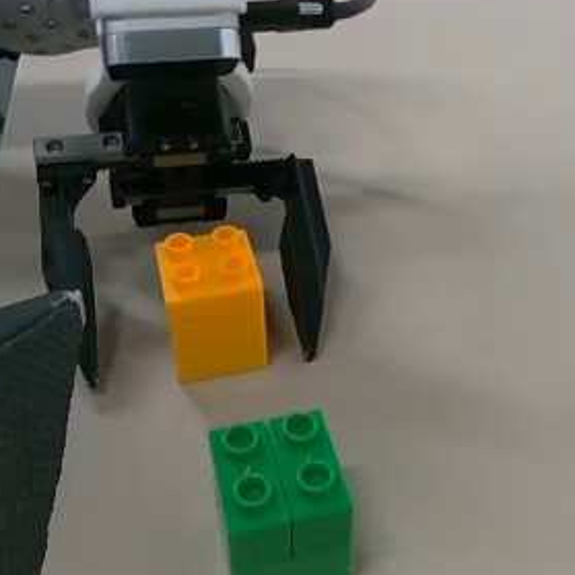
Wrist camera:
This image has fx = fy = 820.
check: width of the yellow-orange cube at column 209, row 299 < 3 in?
Yes.
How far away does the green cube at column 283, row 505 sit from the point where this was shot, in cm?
18.1 cm.
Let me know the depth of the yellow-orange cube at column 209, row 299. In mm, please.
242 mm.
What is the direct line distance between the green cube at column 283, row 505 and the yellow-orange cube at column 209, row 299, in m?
0.076 m.
